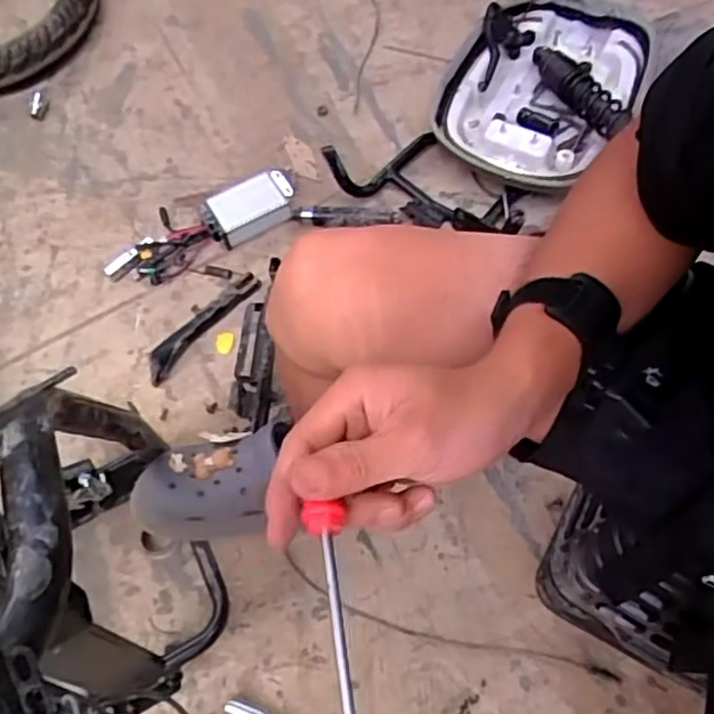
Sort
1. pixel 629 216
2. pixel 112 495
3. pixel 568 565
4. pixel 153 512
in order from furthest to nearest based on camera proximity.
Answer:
pixel 112 495 > pixel 153 512 > pixel 568 565 > pixel 629 216

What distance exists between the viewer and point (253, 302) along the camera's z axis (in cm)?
93.8

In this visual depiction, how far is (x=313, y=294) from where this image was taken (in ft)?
1.331

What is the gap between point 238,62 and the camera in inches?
46.93

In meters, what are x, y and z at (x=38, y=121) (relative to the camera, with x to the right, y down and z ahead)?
(-0.498, -0.368, 1.135)

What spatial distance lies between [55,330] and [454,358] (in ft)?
2.389

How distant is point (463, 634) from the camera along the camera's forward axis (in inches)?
29.73

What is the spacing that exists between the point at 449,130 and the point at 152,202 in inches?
17.73

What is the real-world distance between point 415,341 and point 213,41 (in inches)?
39.25

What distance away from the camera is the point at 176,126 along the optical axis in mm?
1134

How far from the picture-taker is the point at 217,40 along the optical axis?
3.993ft

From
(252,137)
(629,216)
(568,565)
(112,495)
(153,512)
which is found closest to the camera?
(629,216)

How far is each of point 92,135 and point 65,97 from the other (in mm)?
90

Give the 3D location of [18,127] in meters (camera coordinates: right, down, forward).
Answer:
(-0.531, -0.360, 1.140)

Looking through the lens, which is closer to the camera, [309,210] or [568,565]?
[568,565]

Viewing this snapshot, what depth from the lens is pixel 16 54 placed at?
1.124m

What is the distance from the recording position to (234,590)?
2.626ft

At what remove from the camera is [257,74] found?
1.166 metres

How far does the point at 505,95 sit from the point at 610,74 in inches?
6.82

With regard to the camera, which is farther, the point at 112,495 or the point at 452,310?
the point at 112,495

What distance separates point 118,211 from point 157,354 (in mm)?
273

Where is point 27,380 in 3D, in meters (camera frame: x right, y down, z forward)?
(-0.435, 0.032, 0.940)

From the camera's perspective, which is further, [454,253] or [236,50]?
[236,50]
